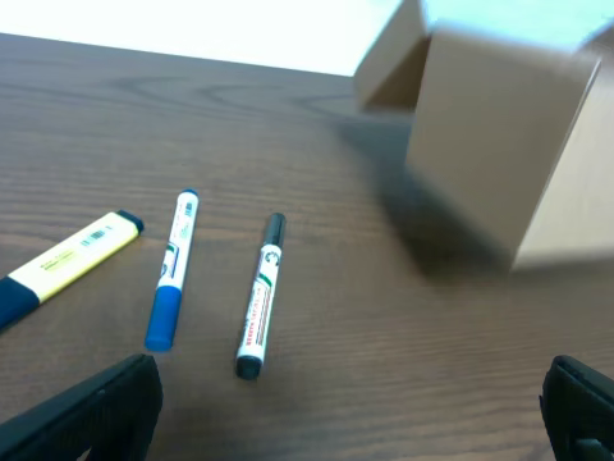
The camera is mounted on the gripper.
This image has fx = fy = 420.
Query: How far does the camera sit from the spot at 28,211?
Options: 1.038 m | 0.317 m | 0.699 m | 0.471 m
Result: 0.317 m
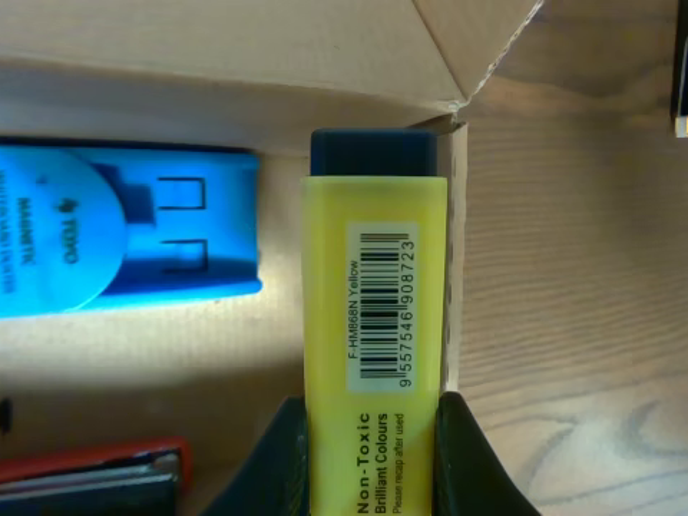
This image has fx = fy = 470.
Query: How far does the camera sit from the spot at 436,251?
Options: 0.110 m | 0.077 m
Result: 0.077 m
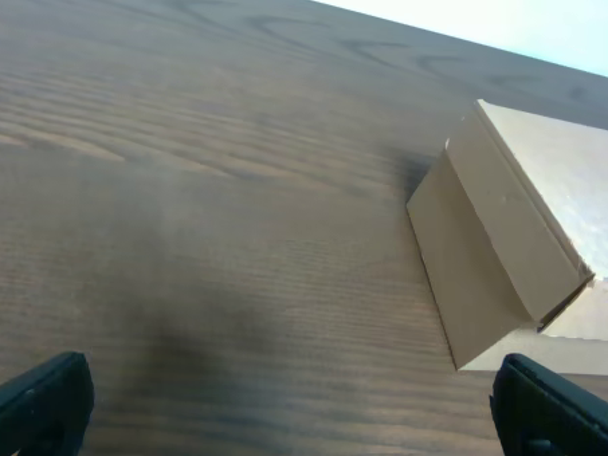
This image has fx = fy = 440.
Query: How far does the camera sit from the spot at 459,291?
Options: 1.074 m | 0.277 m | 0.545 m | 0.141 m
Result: 0.277 m
